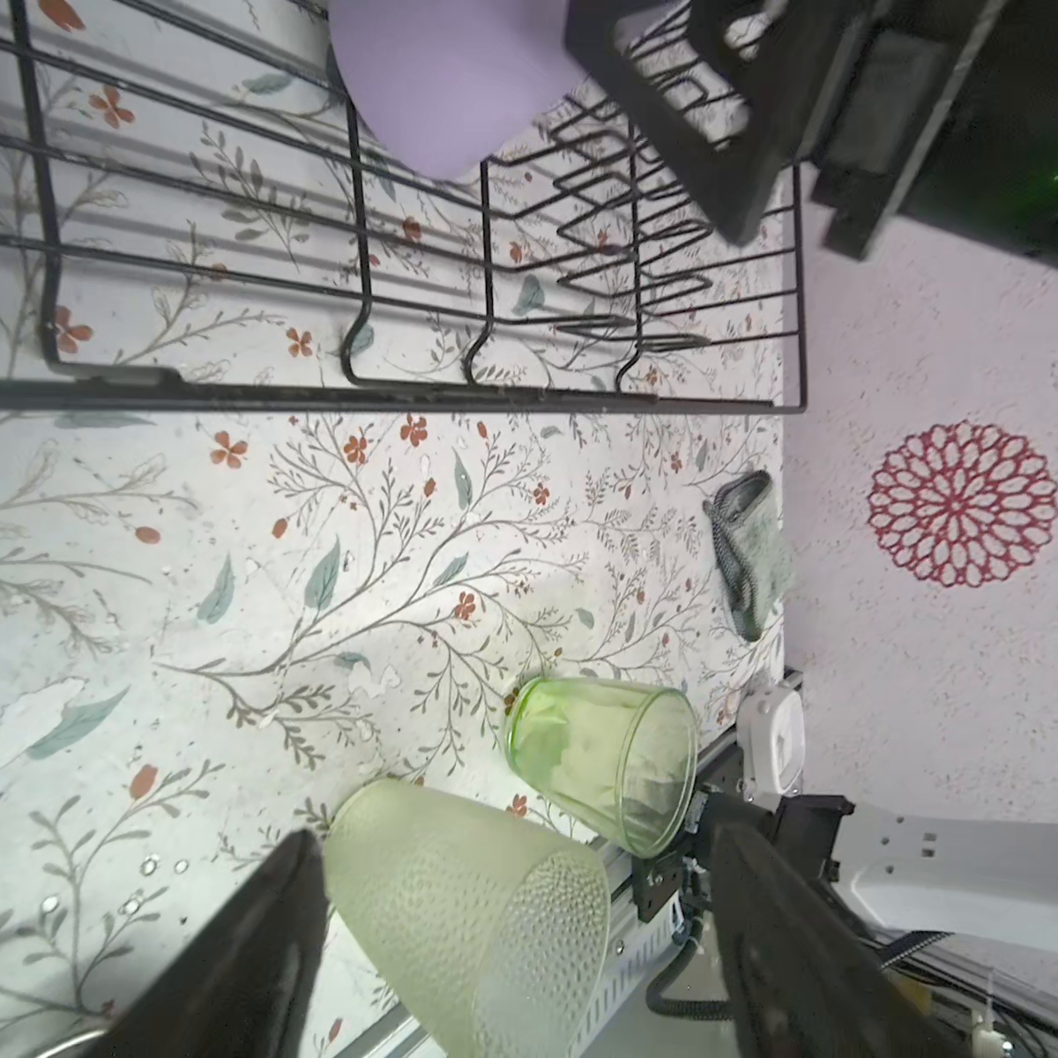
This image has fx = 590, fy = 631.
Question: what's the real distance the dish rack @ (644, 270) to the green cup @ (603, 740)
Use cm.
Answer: 33.3

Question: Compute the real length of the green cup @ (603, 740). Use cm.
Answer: 11.1

